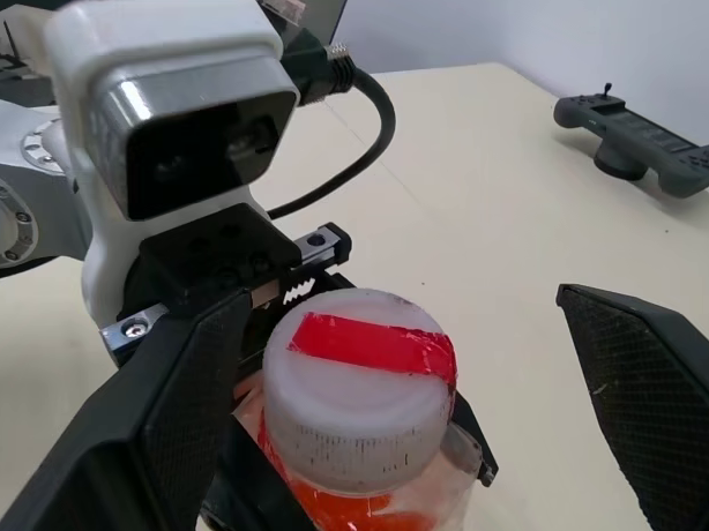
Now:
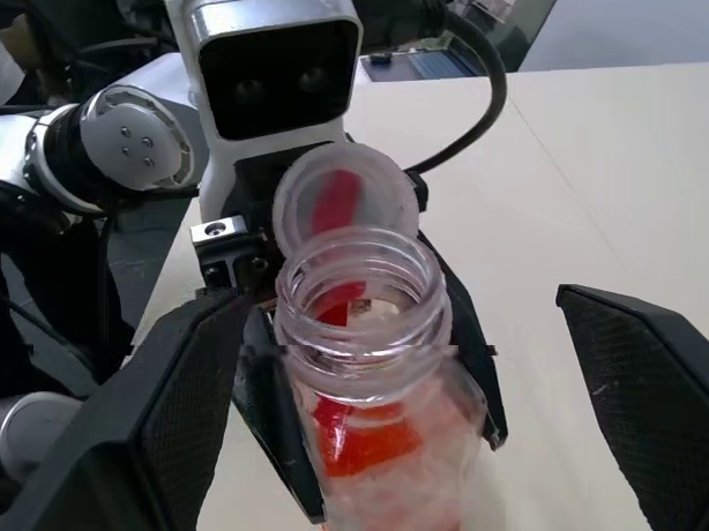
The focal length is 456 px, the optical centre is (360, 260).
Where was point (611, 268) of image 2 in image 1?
[451, 253]
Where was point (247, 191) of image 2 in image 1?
[179, 267]
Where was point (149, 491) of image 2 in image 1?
on the gripper
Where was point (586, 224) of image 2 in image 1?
[421, 217]
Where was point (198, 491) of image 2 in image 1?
on the gripper
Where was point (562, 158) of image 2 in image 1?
[387, 158]
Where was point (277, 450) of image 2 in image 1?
on the gripper
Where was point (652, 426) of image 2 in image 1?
on the gripper
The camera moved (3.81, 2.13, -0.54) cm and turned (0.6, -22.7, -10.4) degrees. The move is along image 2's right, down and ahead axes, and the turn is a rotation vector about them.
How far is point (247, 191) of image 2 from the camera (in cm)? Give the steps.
Match in image 1: (179, 267)
Lens distortion: small
With the camera's turn undone = (179, 267) rotated by (-0.6, 22.7, 10.4) degrees = (369, 256)
Shift in x = 369 - 247 = 122 px
Pixels from centre = 369 - 360 = 9 px
Depth = (focal length * move right - pixels from centre * move ahead) / shift = (456 * 3.81 - 9 * (-0.54)) / 122 = (1737.36 - (-4.86)) / 122 = 1742.22 / 122 = 14.3 cm
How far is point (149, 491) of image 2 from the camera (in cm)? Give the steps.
Match in image 1: it moves with the camera, so can't triangulate
Depth by eye: about 5.9 cm
